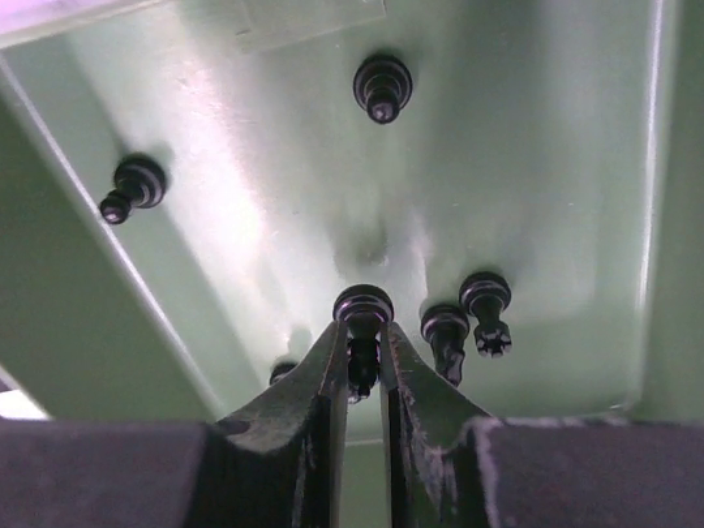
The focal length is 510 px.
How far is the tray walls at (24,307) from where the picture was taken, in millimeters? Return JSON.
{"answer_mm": 140}

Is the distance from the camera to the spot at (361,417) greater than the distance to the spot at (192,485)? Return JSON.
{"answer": true}

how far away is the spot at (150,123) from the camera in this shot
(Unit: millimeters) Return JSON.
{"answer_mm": 151}

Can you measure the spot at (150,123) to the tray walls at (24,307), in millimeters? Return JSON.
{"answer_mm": 62}

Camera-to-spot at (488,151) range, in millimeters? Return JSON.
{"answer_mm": 148}

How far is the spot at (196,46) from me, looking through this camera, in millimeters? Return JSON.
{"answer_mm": 137}

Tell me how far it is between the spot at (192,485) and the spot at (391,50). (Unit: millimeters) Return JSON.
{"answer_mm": 125}

